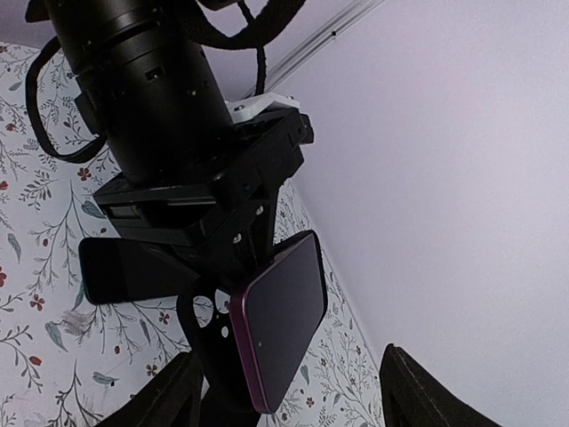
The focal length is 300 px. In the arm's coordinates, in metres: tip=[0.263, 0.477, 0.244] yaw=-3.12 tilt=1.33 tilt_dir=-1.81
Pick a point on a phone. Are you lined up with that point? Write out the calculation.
Phone: pixel (277, 313)
Where the gripper would land, going straight down: (107, 396)
Error right in the image ≈ 0.025 m
Error up in the image ≈ 0.038 m
Image right, in the arm's axes = (cos(yaw), sin(yaw)) = (cos(-3.12), sin(-3.12)) = (-1.000, -0.022)
Image up, in the arm's axes = (-sin(yaw), cos(yaw)) = (0.022, -1.000)
Move = error right × image right + error up × image up = 0.025 × (-1.000, -0.022) + 0.038 × (0.022, -1.000) = (-0.024, -0.039) m
New position = tip + move = (0.263, 0.477) + (-0.024, -0.039) = (0.239, 0.438) m
Length of the move = √((-0.024)² + (-0.039)²) = 0.046 m
Lined up (within 0.02 m)? 0.046 ≥ 0.02, so no
